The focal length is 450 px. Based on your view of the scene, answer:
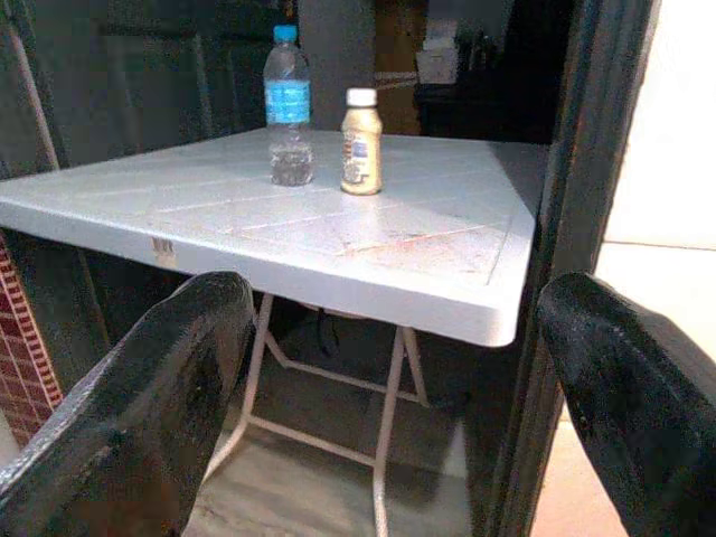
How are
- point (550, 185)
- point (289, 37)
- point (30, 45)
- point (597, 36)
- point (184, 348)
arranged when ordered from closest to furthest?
1. point (184, 348)
2. point (597, 36)
3. point (550, 185)
4. point (289, 37)
5. point (30, 45)

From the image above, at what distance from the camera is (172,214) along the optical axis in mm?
523

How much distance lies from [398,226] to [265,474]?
0.809m

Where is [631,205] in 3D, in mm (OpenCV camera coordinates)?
(253, -52, 416)

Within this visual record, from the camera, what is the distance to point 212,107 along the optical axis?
1040 millimetres

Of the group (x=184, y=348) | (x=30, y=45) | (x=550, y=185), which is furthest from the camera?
(x=30, y=45)

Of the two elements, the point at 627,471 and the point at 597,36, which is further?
the point at 597,36

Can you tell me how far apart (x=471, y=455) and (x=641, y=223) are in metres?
0.840

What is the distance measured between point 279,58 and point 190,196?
206 mm

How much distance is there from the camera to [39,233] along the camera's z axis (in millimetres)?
545

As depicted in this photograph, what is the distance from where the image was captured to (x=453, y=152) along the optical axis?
33.99 inches

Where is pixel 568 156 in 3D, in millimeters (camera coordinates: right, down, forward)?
(206, -102, 438)

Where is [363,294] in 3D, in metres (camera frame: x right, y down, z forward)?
(0.006, 0.028, 0.386)

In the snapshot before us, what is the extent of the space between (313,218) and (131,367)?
0.450 m

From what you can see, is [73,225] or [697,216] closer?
[697,216]

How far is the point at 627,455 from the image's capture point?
0.070 metres

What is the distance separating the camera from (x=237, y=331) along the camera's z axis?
0.290ft

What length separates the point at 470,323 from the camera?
1.165 ft

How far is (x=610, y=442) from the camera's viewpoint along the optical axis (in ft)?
0.244

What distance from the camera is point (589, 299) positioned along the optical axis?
83 mm

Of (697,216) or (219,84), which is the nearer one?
(697,216)

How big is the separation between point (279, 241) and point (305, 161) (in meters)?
0.208

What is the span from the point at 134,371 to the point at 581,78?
456 mm
